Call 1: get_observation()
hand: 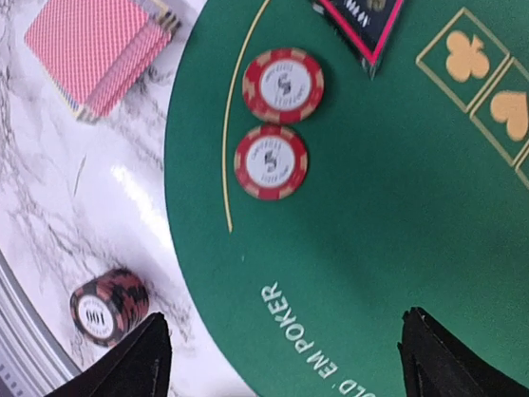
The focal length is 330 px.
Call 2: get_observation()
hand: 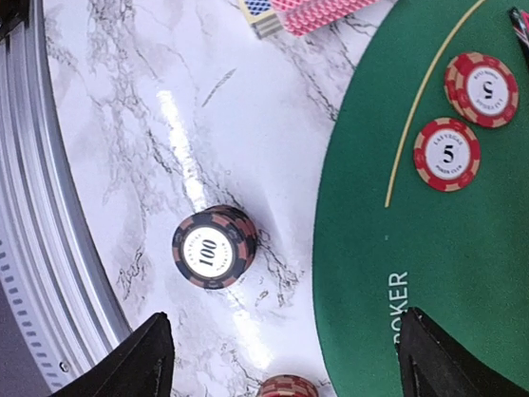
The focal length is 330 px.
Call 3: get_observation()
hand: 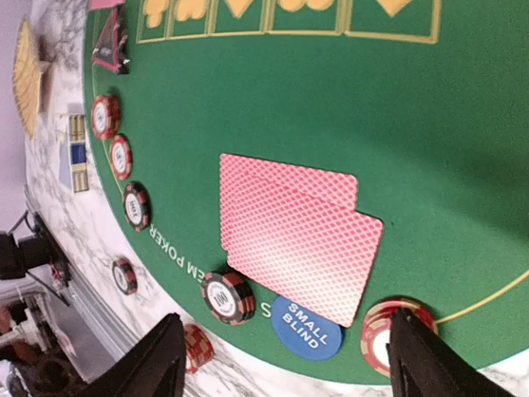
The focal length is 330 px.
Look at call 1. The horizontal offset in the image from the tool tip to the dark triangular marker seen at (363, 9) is 0.04 m right.
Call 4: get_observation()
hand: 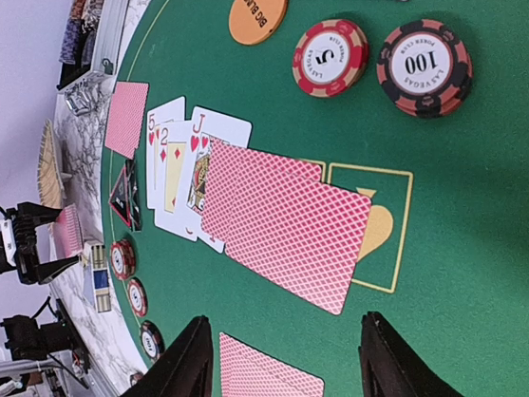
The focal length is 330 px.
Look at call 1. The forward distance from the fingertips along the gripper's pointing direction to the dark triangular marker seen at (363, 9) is 0.13 m.
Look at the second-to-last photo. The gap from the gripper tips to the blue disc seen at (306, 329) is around 0.09 m.
